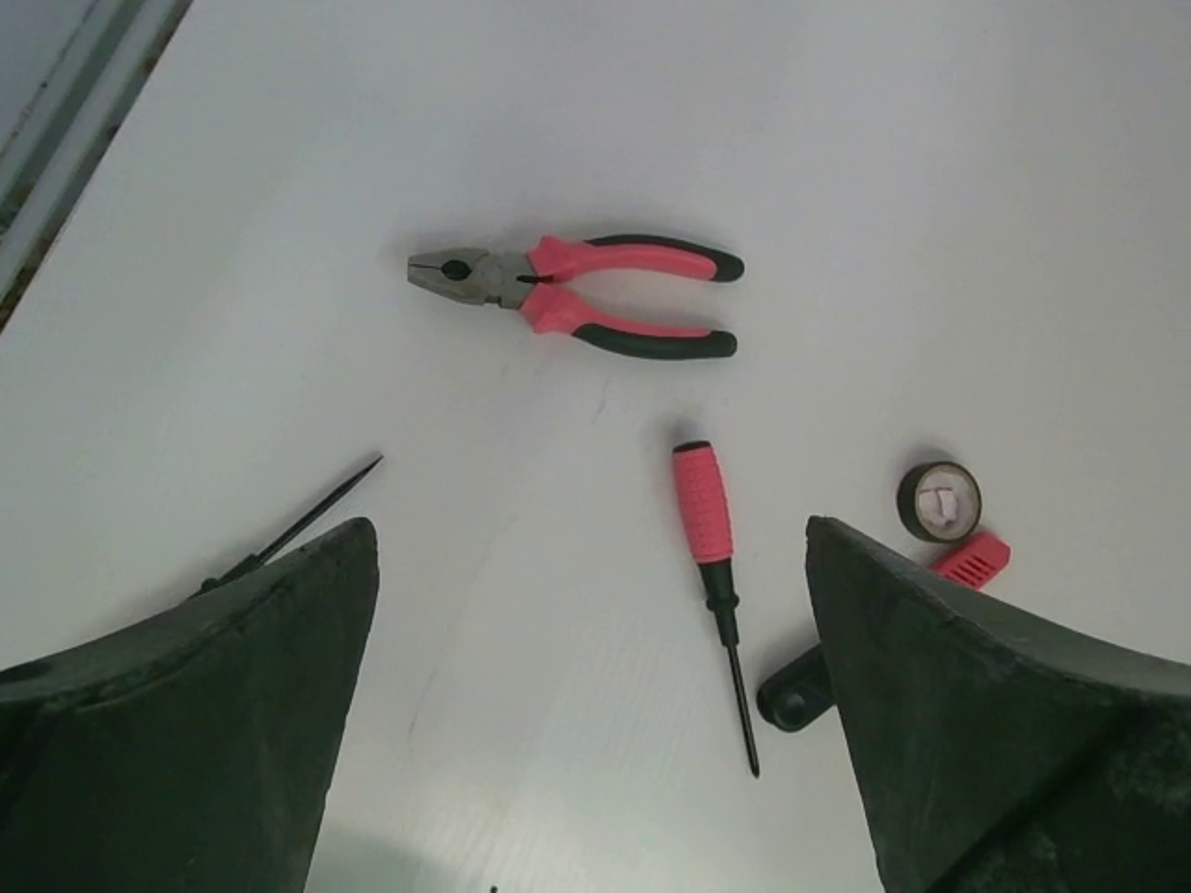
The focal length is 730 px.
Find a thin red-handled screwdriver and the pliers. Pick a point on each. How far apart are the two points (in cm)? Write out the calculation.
Thin red-handled screwdriver: pixel (696, 469), depth ~ 33.5 cm
Pliers: pixel (460, 274), depth ~ 33.2 cm
Offset across the image ~ 14.1 cm
Depth offset = 33.5 - 33.2 = 0.3 cm
Distance = sqrt(offset across the image**2 + depth offset**2) = sqrt(14.1**2 + 0.3**2) = 14.1 cm
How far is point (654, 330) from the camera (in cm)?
34.1
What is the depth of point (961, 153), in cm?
40.7
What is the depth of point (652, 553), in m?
0.35
